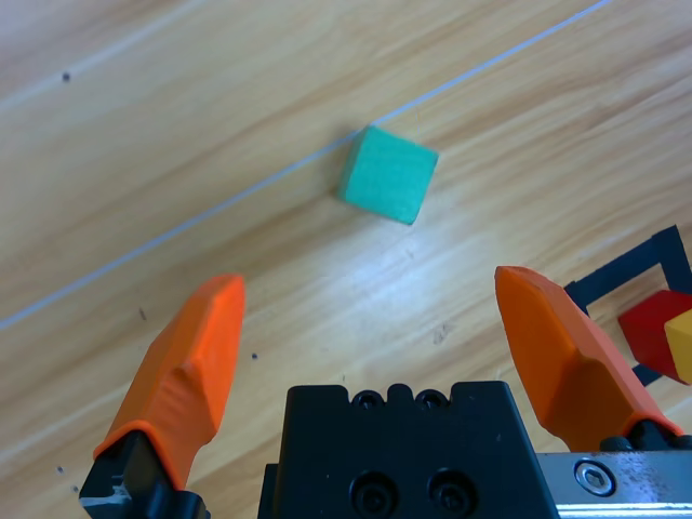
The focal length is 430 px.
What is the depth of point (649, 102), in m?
0.27
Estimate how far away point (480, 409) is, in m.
0.07
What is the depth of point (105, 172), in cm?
23.5
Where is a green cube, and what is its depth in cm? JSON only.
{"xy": [387, 170], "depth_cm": 21.6}
